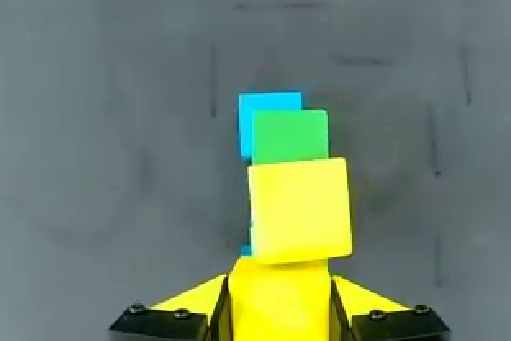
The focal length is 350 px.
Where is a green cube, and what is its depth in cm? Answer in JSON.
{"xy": [287, 135], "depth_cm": 13.4}
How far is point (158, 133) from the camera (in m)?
0.19
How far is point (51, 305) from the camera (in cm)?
17.0
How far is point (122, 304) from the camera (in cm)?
17.6
